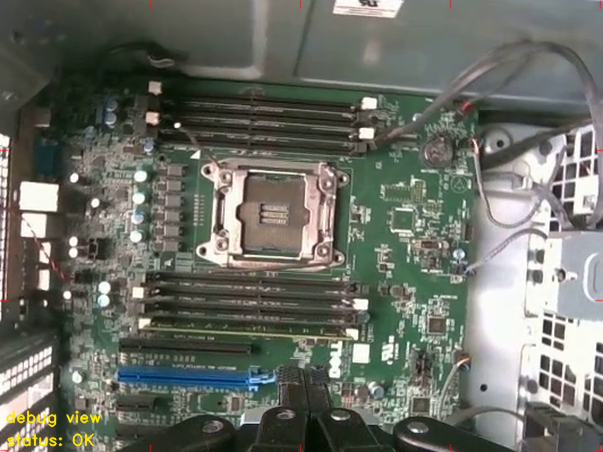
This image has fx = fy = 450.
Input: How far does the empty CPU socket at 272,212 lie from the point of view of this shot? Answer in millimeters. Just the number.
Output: 311
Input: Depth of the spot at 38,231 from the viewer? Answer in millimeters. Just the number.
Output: 271
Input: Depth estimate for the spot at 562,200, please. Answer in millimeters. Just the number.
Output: 332
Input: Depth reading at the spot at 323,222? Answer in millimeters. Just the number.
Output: 313
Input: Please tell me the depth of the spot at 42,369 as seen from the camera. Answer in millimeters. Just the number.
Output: 273
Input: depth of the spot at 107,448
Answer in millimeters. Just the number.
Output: 298
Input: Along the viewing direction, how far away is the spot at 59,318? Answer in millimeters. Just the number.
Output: 297
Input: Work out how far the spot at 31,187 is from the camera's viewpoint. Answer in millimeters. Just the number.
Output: 270
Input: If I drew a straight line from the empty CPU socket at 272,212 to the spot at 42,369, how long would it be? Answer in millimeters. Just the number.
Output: 182
